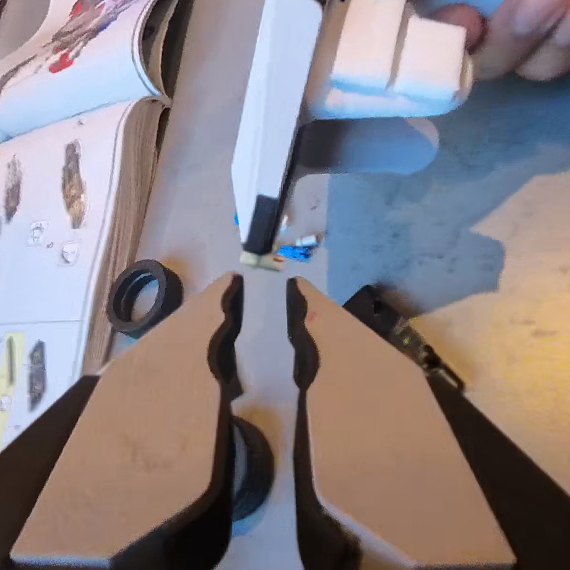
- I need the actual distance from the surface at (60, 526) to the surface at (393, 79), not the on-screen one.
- A straight line from the surface at (60, 526) to the surface at (393, 79) would be 130 millimetres long.
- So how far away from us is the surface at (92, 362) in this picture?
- In camera coordinates, the surface at (92, 362) has a depth of 264 millimetres.
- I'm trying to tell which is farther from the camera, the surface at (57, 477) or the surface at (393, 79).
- Measured from the camera, the farther of the surface at (57, 477) and the surface at (393, 79) is the surface at (393, 79).
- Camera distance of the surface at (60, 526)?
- Looking through the camera, the surface at (60, 526) is about 64 millimetres away.
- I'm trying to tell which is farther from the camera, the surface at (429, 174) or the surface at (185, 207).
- Of the pair the surface at (429, 174) and the surface at (185, 207), the one farther out is the surface at (185, 207).
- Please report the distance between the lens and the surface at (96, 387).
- Along the camera's viewing axis, the surface at (96, 387) is 90 millimetres out.
